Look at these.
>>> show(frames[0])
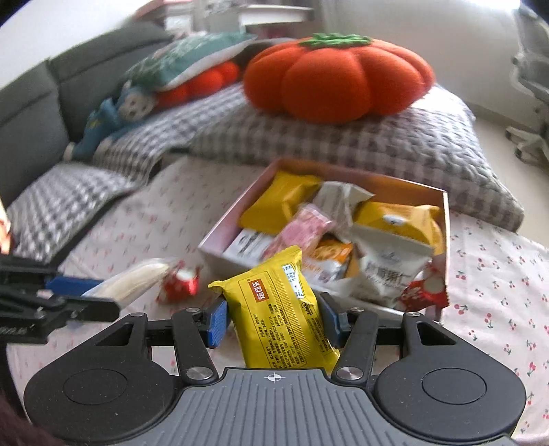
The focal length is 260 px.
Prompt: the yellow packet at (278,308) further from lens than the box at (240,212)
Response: nope

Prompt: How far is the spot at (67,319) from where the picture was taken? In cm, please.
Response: 11.1

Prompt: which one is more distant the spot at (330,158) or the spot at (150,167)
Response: spot at (150,167)

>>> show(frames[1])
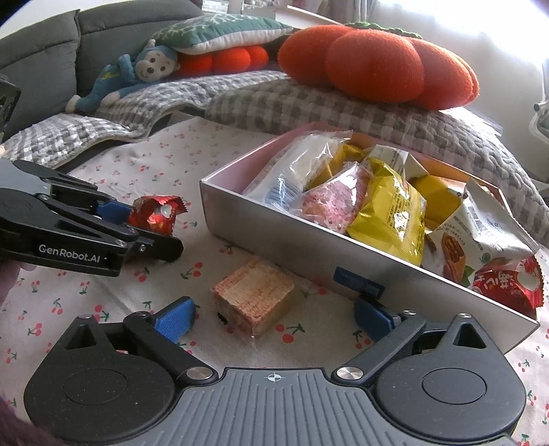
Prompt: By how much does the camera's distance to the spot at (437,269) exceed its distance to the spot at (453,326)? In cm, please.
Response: 8.6

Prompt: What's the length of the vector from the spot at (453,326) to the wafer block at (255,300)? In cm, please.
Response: 9.9

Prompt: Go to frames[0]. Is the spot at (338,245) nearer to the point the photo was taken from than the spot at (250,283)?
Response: nope

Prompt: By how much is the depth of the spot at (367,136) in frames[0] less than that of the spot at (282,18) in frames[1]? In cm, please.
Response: 64.8

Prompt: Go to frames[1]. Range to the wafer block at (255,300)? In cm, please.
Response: 13.6

